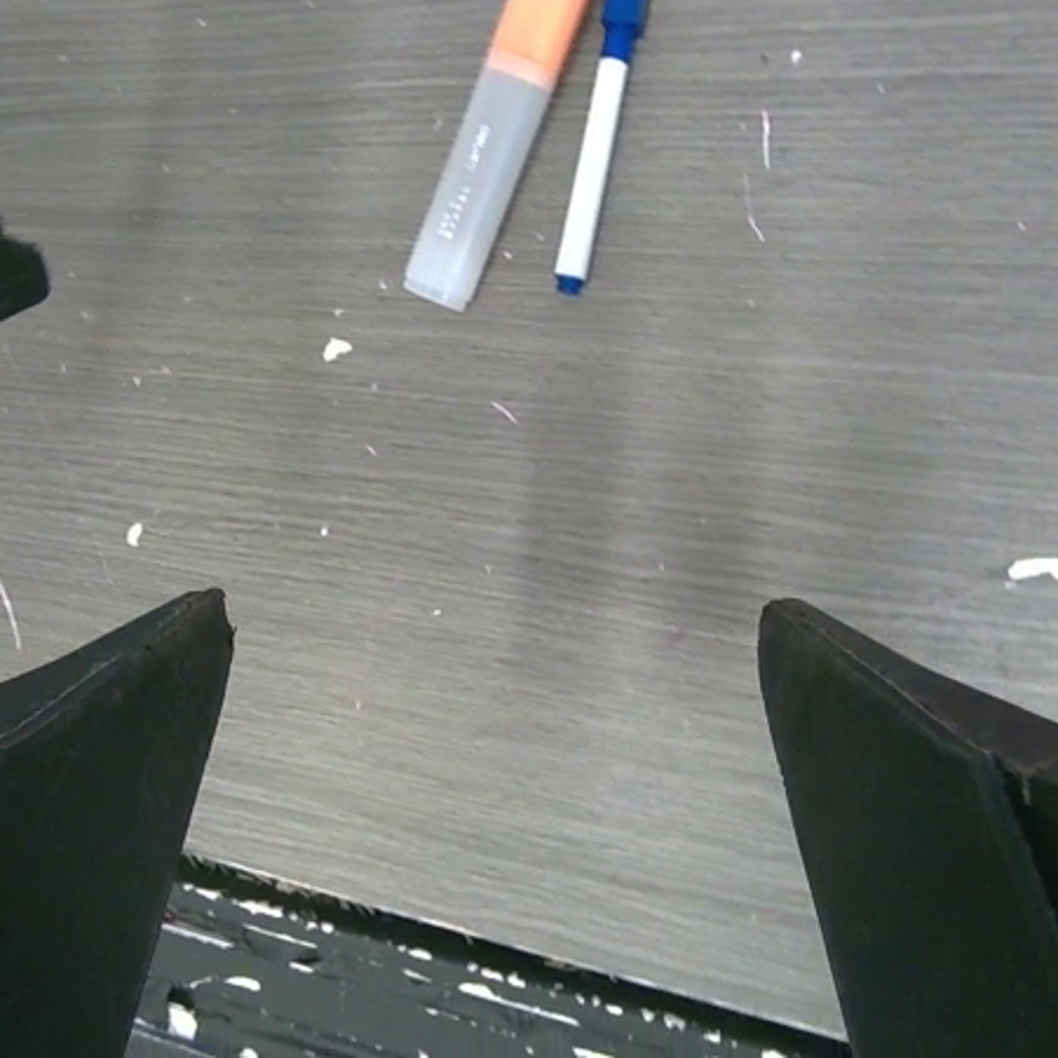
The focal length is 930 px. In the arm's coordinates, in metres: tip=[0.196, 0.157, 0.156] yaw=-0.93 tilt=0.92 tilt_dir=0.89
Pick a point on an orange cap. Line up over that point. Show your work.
Orange cap: pixel (545, 3)
Where the gripper would land: (642, 566)
Offset right in the image ≈ -0.024 m
Offset up in the image ≈ 0.169 m
Image right, in the arm's axes = (cos(yaw), sin(yaw)) = (cos(-0.93), sin(-0.93)) = (0.598, -0.802)
Image up, in the arm's axes = (-sin(yaw), cos(yaw)) = (0.802, 0.598)
Move = offset right · image right + offset up · image up = -0.024 · (0.598, -0.802) + 0.169 · (0.802, 0.598) = (0.121, 0.120) m
New position = tip + move = (0.196, 0.157) + (0.121, 0.120) = (0.317, 0.277) m
Distance to move = √(0.121² + 0.120²) = 0.170 m
Already lined up (within 0.02 m)? 0.170 ≥ 0.02, so no
